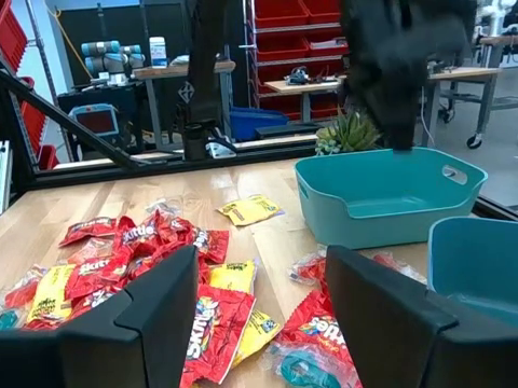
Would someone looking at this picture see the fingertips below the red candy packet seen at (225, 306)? no
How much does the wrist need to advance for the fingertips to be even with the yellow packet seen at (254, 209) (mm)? approximately 397 mm
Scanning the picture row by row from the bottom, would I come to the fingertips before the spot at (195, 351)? no
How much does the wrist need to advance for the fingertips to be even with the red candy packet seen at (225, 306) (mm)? approximately 157 mm
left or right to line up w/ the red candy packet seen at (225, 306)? left
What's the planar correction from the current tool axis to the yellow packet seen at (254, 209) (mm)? 23 mm to the right / 148 mm down
